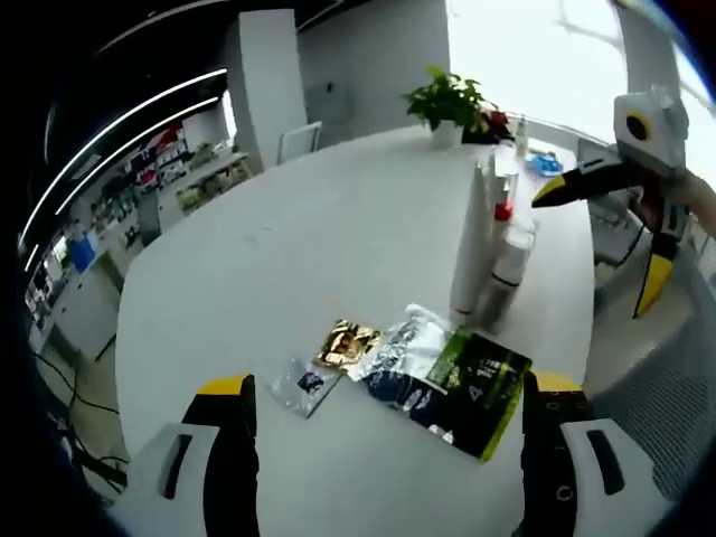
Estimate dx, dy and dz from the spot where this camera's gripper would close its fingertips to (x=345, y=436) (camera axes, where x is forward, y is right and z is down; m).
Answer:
(0.052, -0.029, 0.095)

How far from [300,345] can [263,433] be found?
0.113 m

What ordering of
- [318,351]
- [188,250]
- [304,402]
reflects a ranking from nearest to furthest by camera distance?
[304,402]
[318,351]
[188,250]

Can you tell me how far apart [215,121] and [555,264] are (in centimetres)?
601.1

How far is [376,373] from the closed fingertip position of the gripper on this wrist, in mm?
108

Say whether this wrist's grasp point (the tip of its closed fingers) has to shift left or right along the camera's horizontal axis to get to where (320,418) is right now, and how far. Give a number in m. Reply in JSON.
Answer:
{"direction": "left", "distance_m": 0.054}

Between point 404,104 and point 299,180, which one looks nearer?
point 299,180

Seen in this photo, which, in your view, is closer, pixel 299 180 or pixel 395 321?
pixel 395 321

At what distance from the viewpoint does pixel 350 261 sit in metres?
0.357

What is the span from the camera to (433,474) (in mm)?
142

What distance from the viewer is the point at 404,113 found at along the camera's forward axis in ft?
6.939

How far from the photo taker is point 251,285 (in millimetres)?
340

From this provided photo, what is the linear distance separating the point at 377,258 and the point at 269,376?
0.224 m

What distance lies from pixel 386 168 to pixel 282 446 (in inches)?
28.66

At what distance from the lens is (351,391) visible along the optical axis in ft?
0.692

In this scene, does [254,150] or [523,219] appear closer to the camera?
[523,219]

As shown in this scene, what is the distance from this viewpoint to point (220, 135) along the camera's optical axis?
369.4 cm

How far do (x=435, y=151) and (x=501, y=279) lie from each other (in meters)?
0.821

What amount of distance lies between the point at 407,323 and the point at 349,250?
171 mm

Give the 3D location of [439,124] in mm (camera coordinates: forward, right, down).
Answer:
(782, 231, -595)

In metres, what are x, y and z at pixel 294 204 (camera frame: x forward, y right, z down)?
(0.556, -0.218, -0.180)

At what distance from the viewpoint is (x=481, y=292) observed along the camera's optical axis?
0.696ft

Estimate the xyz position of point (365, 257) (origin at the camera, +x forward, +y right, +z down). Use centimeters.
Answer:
(36.1, -2.3, -2.6)

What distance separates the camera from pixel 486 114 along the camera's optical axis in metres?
0.764

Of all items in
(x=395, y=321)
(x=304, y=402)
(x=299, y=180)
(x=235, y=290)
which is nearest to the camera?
(x=304, y=402)

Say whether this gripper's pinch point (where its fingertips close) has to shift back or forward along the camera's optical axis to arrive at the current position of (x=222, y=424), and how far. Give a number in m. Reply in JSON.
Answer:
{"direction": "back", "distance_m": 0.067}

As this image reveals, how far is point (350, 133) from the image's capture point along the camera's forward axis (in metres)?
2.564
